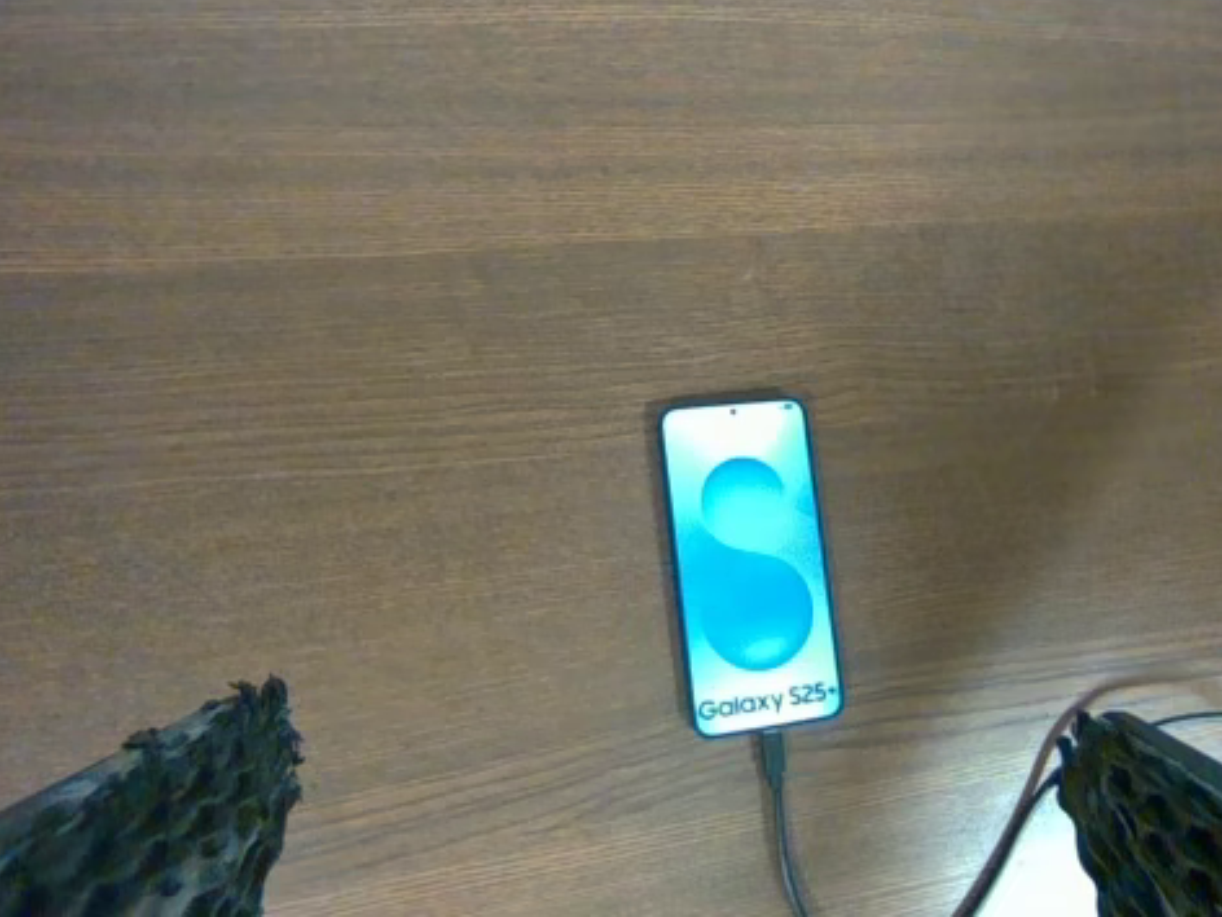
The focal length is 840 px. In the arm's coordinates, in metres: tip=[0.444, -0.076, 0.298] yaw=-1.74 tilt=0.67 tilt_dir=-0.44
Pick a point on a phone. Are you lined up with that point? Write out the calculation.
Phone: pixel (741, 501)
Going straight down, the gripper lands at: (554, 640)
Offset right in the picture ~ 0.087 m
Offset up in the picture ~ 0.067 m
Picture right, in the arm's axes = (cos(yaw), sin(yaw)) = (cos(-1.74), sin(-1.74)) = (-0.168, -0.986)
Picture up, in the arm's axes = (-sin(yaw), cos(yaw)) = (0.986, -0.168)
Move = offset right * picture right + offset up * picture up = 0.087 * (-0.168, -0.986) + 0.067 * (0.986, -0.168) = (0.051, -0.097) m
Goal = tip + move = (0.444, -0.076) + (0.051, -0.097) = (0.495, -0.173) m
Length of the move = sqrt(0.051**2 + (-0.097)**2) = 0.110 m
Lined up (within 0.02 m)? 0.110 >= 0.02, so no
